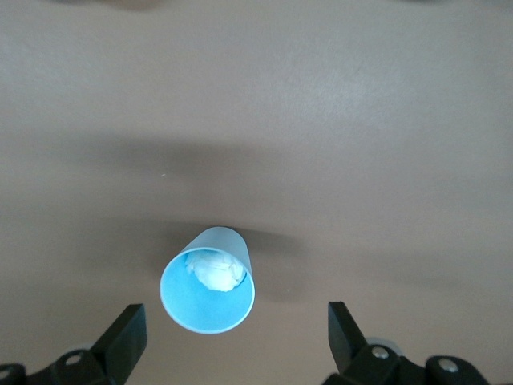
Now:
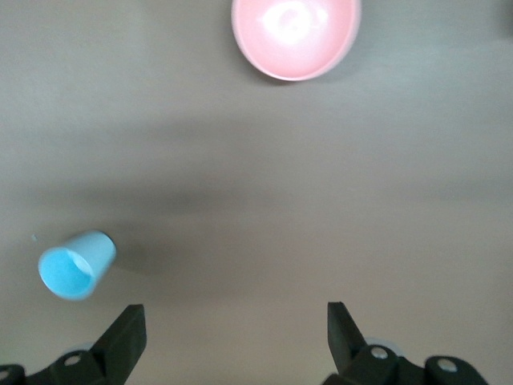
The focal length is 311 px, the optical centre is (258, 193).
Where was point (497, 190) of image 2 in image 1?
[356, 205]
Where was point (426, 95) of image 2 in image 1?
[261, 47]
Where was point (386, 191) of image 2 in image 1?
[203, 182]
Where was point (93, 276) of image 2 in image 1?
out of view
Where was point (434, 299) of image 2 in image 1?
[269, 351]
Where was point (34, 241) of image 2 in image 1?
out of view
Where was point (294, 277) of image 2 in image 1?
[72, 291]
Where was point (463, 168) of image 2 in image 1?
[312, 164]
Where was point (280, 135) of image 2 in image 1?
[51, 72]
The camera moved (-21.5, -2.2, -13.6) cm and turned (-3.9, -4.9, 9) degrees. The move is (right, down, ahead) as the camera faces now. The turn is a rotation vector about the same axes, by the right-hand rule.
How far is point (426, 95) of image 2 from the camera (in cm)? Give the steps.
In image 1: (261, 47)
Lens distortion: small
Corrected for the turn = (261, 47) rotated by (3.9, 4.9, -9) degrees = (263, 19)
Shift in x = 263 - 426 = -163 px
Pixels from centre = 263 - 258 = 5 px
Depth = (focal length * move right - pixels from centre * move ahead) / shift = (311 * (-21.5) - 5 * (-13.6)) / (-163) = (-6686.5 - (-68)) / (-163) = -6618.5 / (-163) = 40.6 cm
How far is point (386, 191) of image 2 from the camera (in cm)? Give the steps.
In image 1: (203, 182)
Lens distortion: small
Corrected for the turn = (203, 182) rotated by (3.9, 4.9, -9) degrees = (227, 168)
Shift in x = 227 - 386 = -159 px
Pixels from centre = 227 - 258 = -31 px
Depth = (focal length * move right - pixels from centre * move ahead) / shift = (311 * (-21.5) - (-31) * (-13.6)) / (-159) = (-6686.5 - 421.6) / (-159) = -7108.1 / (-159) = 44.7 cm
